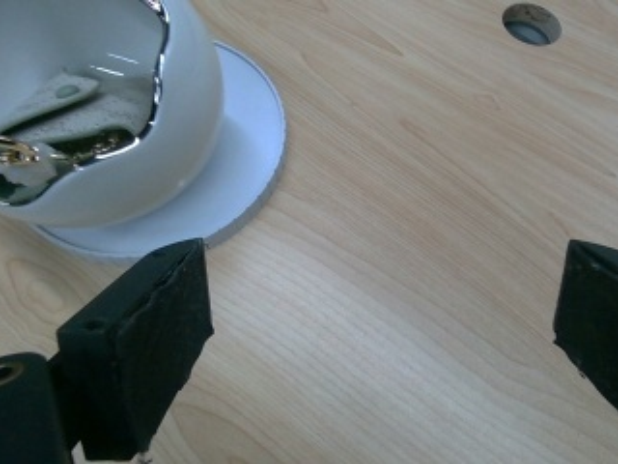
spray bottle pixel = not found
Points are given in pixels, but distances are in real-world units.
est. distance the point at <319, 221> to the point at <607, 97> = 24.3 centimetres
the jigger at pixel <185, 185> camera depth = jigger not found
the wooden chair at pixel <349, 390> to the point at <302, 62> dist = not in frame
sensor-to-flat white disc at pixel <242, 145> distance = 26.3 centimetres
